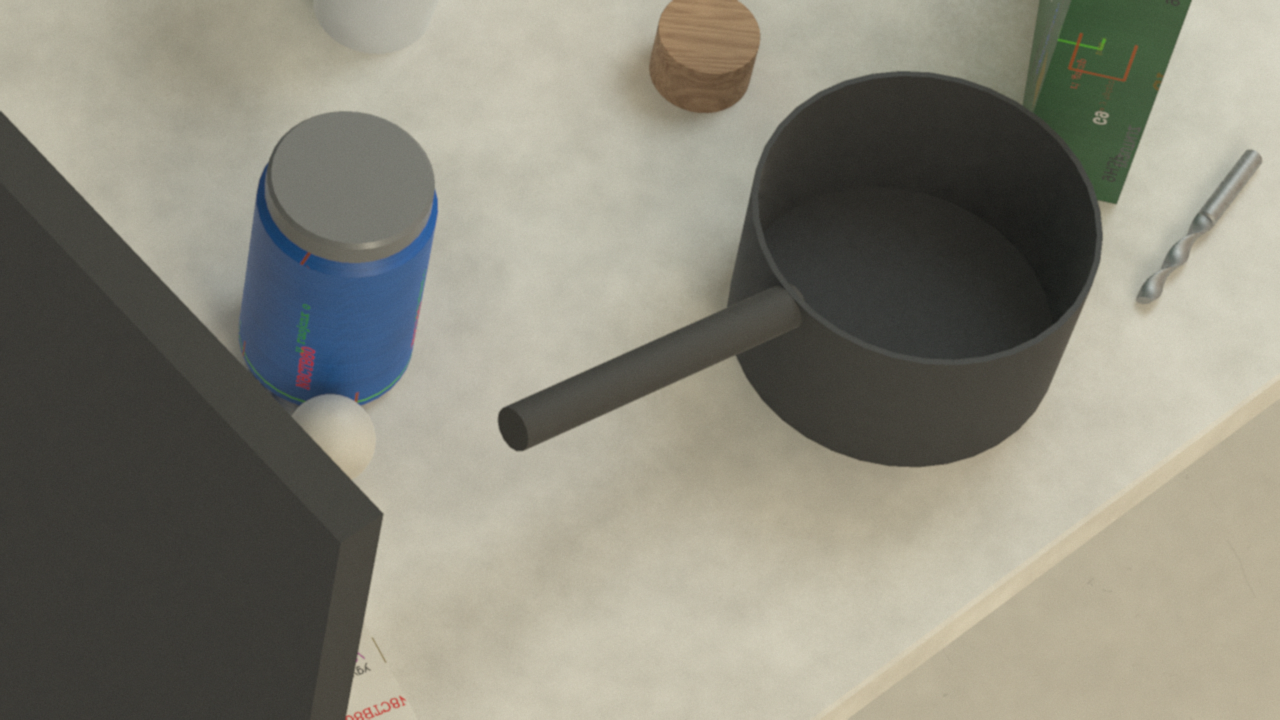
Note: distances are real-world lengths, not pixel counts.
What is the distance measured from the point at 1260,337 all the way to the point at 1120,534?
105.6 centimetres

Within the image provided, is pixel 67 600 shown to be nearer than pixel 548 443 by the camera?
Yes

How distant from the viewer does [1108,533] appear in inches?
146.22

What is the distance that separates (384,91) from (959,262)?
0.298 metres

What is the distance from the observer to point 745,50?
8.786 ft

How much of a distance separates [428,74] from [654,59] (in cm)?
11.3

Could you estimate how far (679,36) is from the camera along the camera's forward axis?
2677 millimetres

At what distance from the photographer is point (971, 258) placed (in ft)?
8.741

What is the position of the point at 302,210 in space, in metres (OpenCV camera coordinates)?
(-0.154, -0.068, 2.460)

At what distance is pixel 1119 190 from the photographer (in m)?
2.689

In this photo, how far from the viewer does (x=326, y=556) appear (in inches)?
75.33

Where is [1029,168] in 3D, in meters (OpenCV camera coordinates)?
(0.190, -0.094, 2.627)

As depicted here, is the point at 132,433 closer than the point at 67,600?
Yes

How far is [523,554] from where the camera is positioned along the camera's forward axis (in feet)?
8.333

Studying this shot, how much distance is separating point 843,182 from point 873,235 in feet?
0.102

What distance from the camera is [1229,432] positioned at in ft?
8.735

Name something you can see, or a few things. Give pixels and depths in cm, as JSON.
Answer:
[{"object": "jar", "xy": [338, 258], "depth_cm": 246.1}, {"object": "pot", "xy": [884, 278], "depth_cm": 265.0}]

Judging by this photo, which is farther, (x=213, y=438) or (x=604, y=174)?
(x=604, y=174)
